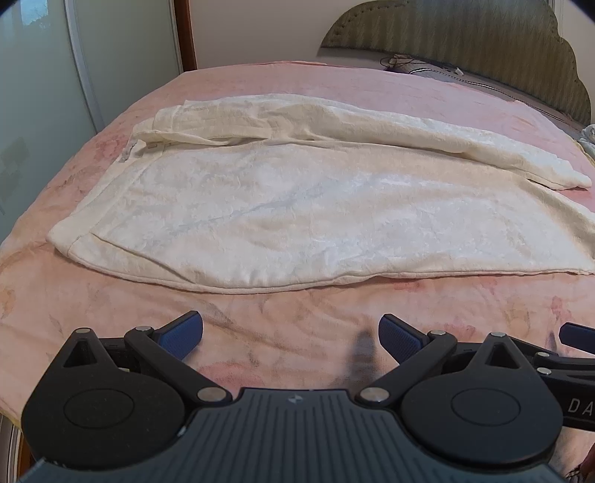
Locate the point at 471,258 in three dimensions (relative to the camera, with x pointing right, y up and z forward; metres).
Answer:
(0.158, -0.006, 0.217)

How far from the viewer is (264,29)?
1179 millimetres

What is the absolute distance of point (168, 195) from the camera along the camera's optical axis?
0.266 m

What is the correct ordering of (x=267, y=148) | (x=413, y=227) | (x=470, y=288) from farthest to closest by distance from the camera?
(x=267, y=148)
(x=413, y=227)
(x=470, y=288)

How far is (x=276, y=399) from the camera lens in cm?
6.0

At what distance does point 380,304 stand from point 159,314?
162 mm

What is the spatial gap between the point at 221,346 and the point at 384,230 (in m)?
0.164

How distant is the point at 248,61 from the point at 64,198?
1499 millimetres

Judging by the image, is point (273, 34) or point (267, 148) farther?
point (273, 34)

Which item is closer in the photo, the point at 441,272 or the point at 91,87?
the point at 441,272

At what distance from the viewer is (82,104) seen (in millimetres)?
630

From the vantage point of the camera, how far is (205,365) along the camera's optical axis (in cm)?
16.2

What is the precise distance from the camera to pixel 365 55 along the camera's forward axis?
4.009 ft

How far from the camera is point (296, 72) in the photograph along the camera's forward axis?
608mm

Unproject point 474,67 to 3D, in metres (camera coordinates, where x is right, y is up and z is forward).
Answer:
(1.053, 1.094, 1.114)

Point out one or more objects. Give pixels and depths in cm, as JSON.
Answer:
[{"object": "pants", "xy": [298, 208], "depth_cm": 24.6}, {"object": "pink blanket", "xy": [260, 334], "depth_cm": 17.7}]

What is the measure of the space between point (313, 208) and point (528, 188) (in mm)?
343

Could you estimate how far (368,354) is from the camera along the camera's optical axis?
170mm
